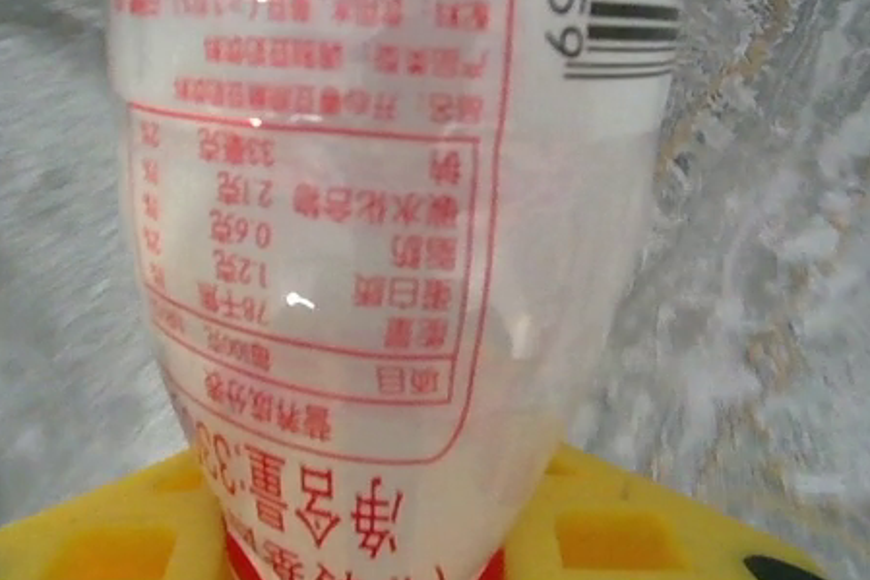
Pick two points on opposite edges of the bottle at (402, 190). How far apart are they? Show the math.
Actual size ≈ 4.5 cm
Opposite edges: (128, 190), (650, 190)
Size in the image = 650 − 128 = 522 px
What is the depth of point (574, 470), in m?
0.08
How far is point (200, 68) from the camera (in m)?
0.06
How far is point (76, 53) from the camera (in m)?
0.19
